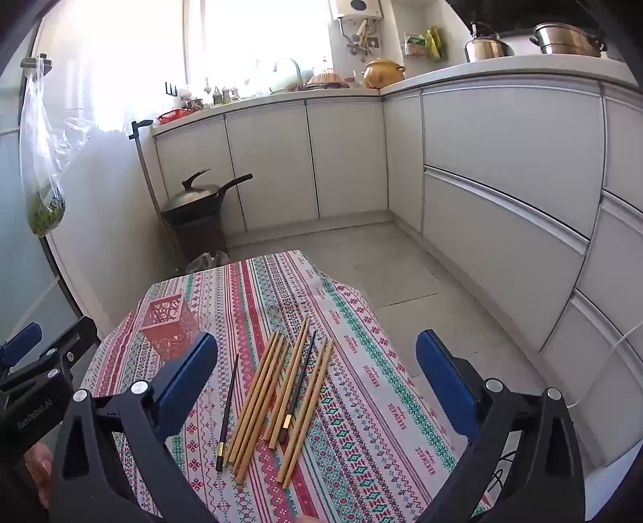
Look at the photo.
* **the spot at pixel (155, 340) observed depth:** 316 millimetres
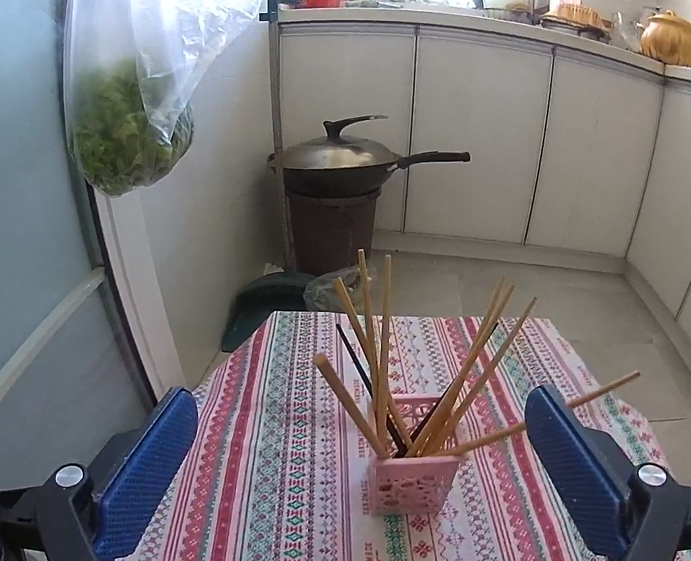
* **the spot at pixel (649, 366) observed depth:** 861 millimetres
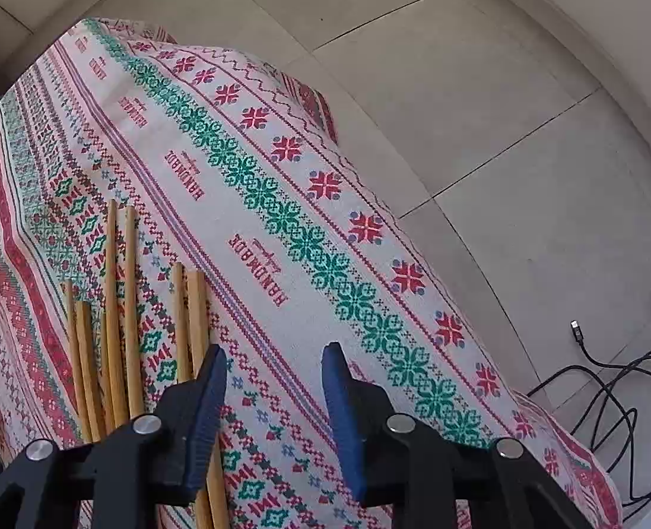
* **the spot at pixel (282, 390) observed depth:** 153 millimetres
